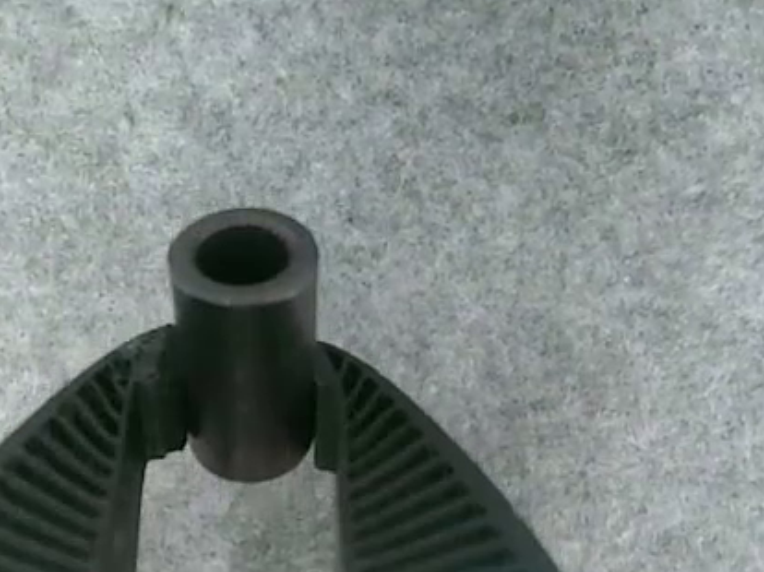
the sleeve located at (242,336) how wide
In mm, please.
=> 20 millimetres
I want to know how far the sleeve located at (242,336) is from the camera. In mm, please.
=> 112 millimetres
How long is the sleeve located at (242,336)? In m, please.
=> 0.044 metres
